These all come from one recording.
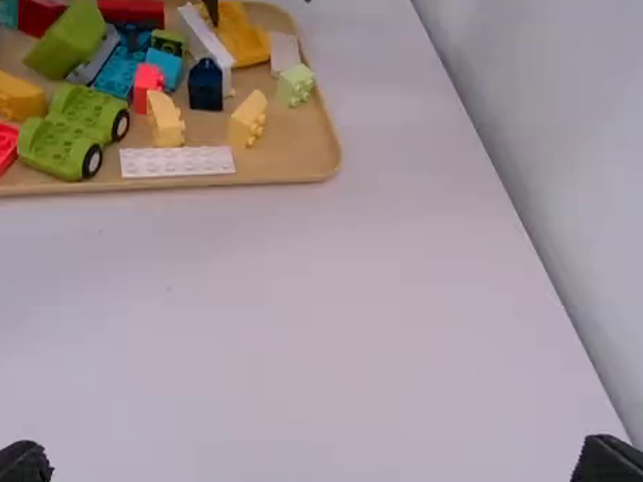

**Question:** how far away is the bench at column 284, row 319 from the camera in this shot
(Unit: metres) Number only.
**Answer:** 0.430

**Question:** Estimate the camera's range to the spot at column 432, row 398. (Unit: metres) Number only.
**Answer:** 0.420

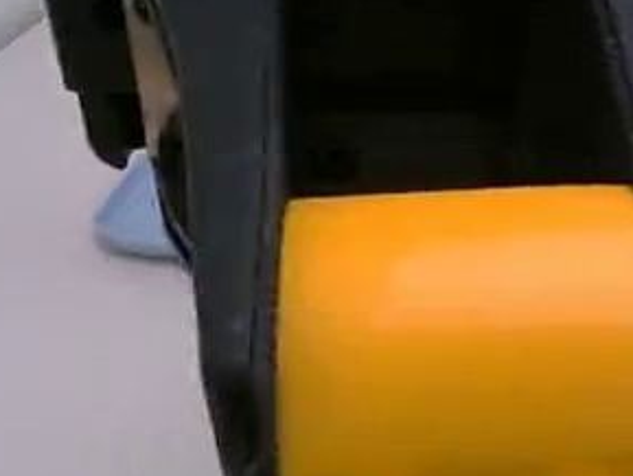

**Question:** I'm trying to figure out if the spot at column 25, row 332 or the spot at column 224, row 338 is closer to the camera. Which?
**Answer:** spot at column 224, row 338

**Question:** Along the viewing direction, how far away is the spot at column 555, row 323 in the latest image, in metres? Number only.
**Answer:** 0.064

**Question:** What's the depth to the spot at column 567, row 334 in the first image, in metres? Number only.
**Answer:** 0.490

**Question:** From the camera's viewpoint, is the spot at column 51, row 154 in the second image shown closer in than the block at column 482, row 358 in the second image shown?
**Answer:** No.

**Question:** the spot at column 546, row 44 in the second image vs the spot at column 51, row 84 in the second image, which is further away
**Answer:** spot at column 51, row 84 in the second image

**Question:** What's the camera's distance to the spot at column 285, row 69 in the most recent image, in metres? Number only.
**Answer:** 0.085

